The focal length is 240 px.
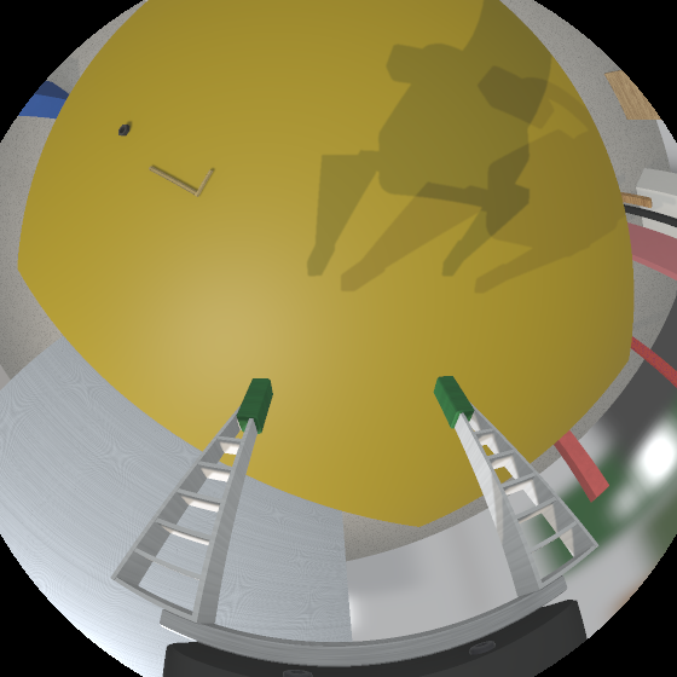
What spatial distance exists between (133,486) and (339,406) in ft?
1.504

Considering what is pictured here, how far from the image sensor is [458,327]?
0.608 feet

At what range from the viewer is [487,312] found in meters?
0.180

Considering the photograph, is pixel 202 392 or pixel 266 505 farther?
pixel 266 505

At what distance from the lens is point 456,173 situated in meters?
0.128

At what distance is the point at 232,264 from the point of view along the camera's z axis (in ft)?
0.501

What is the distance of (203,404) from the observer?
0.211m

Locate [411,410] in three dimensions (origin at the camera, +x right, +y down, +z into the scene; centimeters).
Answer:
(7.2, 7.1, 22.6)

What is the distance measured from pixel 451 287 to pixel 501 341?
8.4 centimetres

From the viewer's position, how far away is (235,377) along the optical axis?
0.197 meters

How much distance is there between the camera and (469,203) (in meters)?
0.139

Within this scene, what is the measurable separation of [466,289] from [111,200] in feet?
0.987

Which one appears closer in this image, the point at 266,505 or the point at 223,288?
the point at 223,288

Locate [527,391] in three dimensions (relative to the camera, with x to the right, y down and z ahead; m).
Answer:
(0.234, 0.065, 0.233)

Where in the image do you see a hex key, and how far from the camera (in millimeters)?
(180, 184), 118 millimeters

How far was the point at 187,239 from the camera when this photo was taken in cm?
14.1

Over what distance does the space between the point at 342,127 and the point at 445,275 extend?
4.97 inches

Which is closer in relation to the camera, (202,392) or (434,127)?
(434,127)
